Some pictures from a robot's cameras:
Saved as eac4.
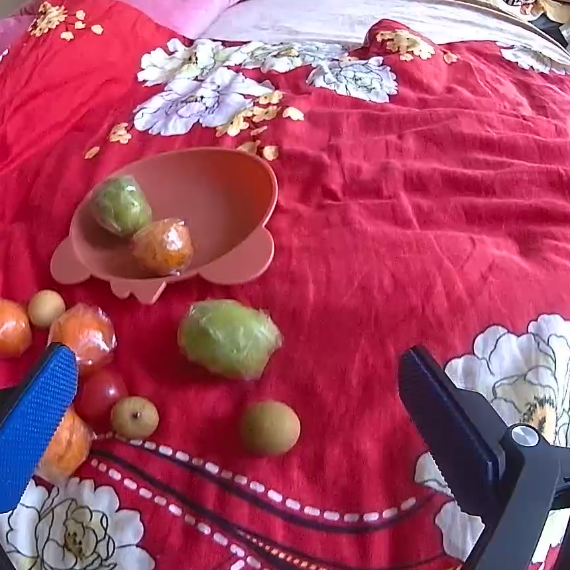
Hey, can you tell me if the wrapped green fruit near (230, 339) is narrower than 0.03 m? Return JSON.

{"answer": false}

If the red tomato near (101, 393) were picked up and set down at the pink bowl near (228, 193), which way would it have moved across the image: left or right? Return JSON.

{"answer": "right"}

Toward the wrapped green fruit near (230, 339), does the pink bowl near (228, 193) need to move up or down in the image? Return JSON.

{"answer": "down"}

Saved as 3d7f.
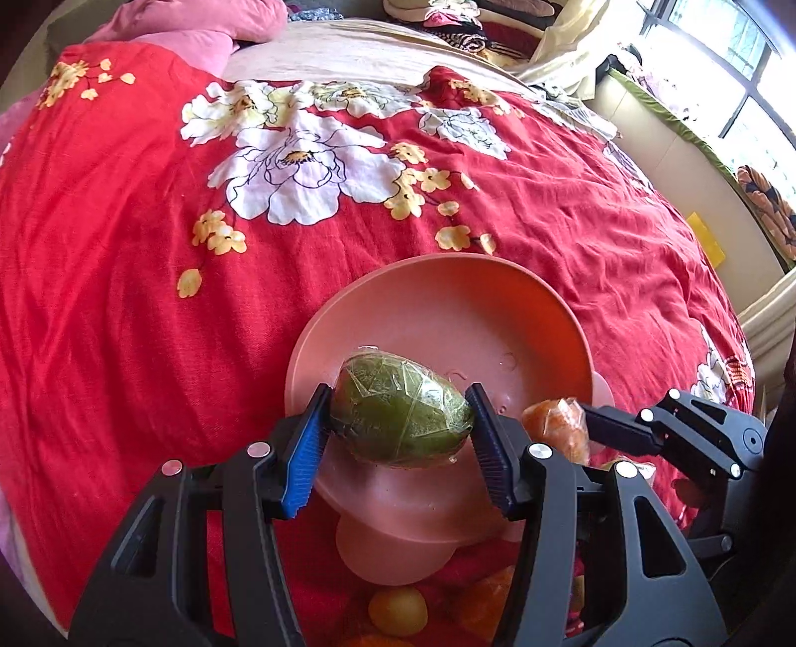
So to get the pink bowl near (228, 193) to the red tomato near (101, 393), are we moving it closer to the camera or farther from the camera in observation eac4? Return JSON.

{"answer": "closer"}

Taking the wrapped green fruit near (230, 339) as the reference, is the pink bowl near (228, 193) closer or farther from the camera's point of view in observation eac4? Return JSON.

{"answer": "farther"}

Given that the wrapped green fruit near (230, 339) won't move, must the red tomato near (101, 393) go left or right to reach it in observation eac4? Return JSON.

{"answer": "right"}

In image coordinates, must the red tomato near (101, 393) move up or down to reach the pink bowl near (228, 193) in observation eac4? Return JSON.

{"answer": "up"}

